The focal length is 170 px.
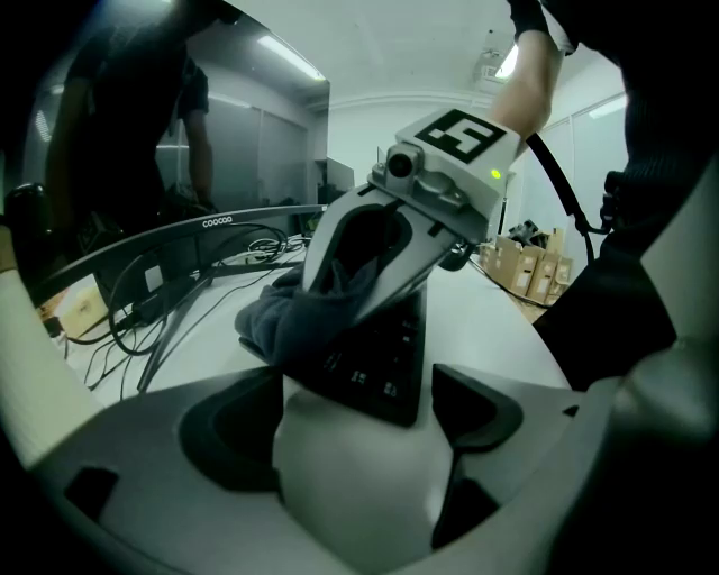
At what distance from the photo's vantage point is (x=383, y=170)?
13.6 cm

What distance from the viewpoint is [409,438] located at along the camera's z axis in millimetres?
71

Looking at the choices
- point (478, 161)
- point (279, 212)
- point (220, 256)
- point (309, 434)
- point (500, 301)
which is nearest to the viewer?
point (309, 434)

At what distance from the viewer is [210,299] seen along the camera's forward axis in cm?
19.0

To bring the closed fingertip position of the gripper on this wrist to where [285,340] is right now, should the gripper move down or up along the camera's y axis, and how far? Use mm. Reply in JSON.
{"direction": "up", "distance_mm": 26}

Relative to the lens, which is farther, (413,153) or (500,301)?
(500,301)

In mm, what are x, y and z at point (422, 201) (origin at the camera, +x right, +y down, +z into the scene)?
(52, -72, 130)

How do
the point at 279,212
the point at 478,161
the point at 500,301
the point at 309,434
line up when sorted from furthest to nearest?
the point at 279,212
the point at 500,301
the point at 478,161
the point at 309,434

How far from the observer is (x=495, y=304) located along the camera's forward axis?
0.192 m

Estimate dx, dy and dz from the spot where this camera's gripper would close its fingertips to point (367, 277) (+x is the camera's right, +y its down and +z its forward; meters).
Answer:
(-0.003, -0.059, 0.003)

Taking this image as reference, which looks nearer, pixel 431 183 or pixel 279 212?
pixel 431 183

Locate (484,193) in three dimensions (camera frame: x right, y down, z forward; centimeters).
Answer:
(9.8, -7.4, 10.7)

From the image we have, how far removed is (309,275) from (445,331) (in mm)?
134

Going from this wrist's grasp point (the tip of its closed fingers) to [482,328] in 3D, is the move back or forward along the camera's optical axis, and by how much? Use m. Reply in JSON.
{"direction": "forward", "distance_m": 0.042}

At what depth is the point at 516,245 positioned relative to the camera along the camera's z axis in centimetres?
110.9

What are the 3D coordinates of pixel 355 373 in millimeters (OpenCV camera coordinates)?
(-3, 53, 96)

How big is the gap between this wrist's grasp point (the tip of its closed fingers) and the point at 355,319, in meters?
0.033

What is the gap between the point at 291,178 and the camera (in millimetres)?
281

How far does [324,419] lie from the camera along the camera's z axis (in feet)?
0.266

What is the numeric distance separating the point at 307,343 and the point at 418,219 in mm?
120

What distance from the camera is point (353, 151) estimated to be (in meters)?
2.017

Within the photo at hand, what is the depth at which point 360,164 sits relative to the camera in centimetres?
211.7

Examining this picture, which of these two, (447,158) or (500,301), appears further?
(500,301)

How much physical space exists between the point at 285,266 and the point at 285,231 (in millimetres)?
302

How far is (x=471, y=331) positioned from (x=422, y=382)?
84 millimetres

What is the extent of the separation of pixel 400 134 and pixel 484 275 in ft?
0.939

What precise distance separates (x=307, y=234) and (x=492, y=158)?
21.28 inches
